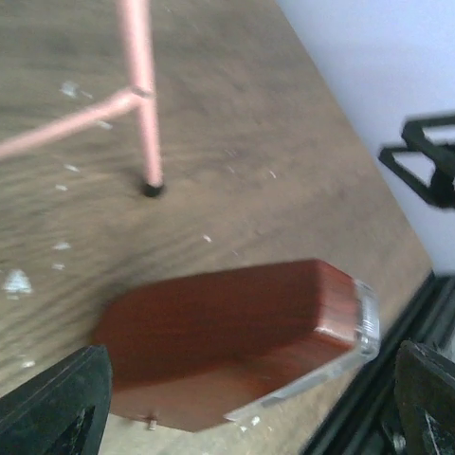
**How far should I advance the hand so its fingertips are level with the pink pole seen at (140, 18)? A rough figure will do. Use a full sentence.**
Moving straight along its axis, the tool tip reaches the level of the pink pole seen at (140, 18) after 13 centimetres.

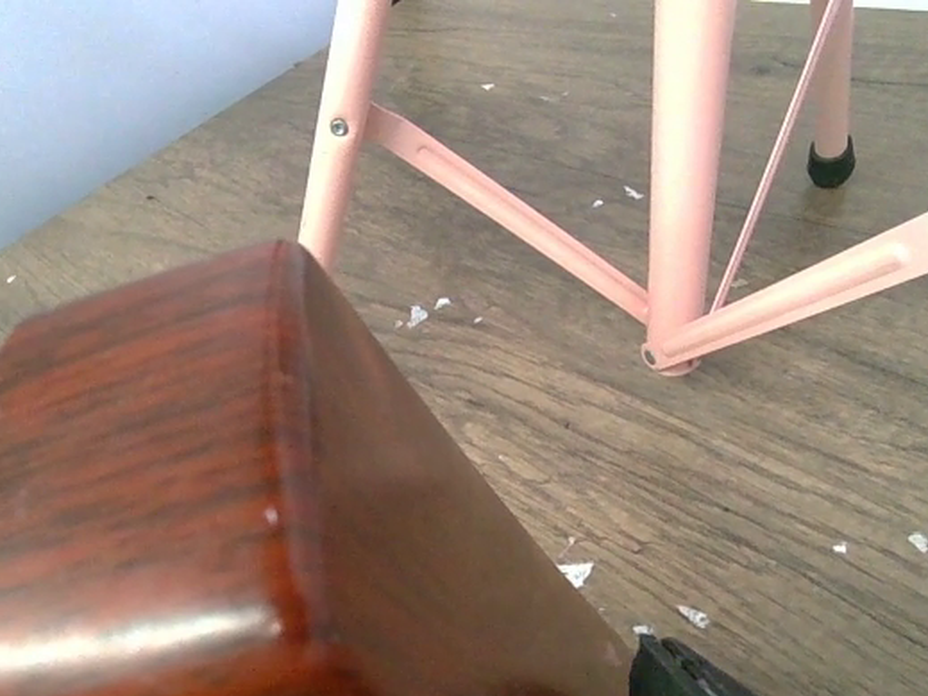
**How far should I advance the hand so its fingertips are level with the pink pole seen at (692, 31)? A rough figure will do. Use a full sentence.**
Moving straight along its axis, the tool tip reaches the level of the pink pole seen at (692, 31) after 13 centimetres.

